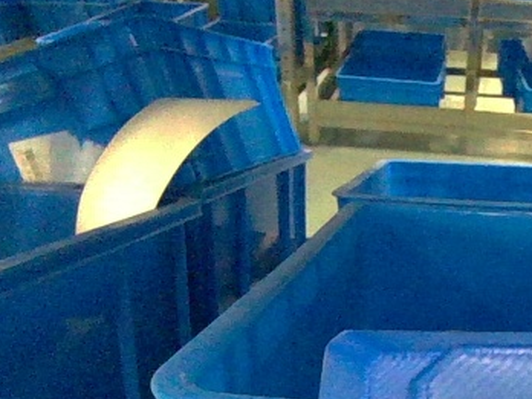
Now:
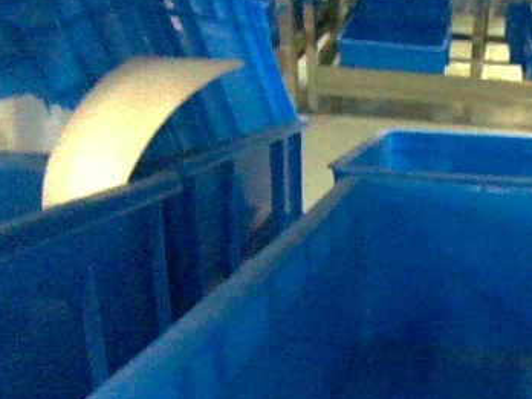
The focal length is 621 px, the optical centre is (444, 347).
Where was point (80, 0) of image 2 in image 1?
[112, 48]
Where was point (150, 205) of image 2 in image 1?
[174, 229]
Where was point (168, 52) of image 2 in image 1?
[189, 92]
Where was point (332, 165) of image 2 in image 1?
[335, 193]
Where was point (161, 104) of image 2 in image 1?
[185, 139]
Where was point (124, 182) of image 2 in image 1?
[153, 208]
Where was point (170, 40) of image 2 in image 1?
[190, 81]
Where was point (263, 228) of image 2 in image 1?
[269, 252]
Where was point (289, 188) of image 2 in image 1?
[294, 215]
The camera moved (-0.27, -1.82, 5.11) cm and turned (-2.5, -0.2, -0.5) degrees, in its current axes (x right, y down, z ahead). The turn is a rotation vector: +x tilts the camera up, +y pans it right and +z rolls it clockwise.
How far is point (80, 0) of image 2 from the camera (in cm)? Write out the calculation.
Match in image 1: (112, 48)
Lens distortion: small
Corrected for the turn = (112, 48) rotated by (2.5, 0.2, 0.5) degrees = (110, 12)
Disparity in x = 110 - 80 = 30 px
Pixels from centre = 110 - 444 = -334 px
Depth = (focal length * move right - pixels from centre * move ahead) / disparity = (621 * (-0.27) - (-334) * 5.11) / 30 = (-167.67 - (-1706.74)) / 30 = 1539.07 / 30 = 51.3 cm
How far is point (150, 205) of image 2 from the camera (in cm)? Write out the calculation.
Match in image 1: (174, 229)
Lens distortion: small
Corrected for the turn = (174, 229) rotated by (2.5, 0.2, 0.5) degrees = (175, 199)
Disparity in x = 175 - 150 = 25 px
Pixels from centre = 175 - 444 = -269 px
Depth = (focal length * move right - pixels from centre * move ahead) / disparity = (621 * (-0.27) - (-269) * 5.11) / 25 = (-167.67 - (-1374.59)) / 25 = 1206.92 / 25 = 48.3 cm
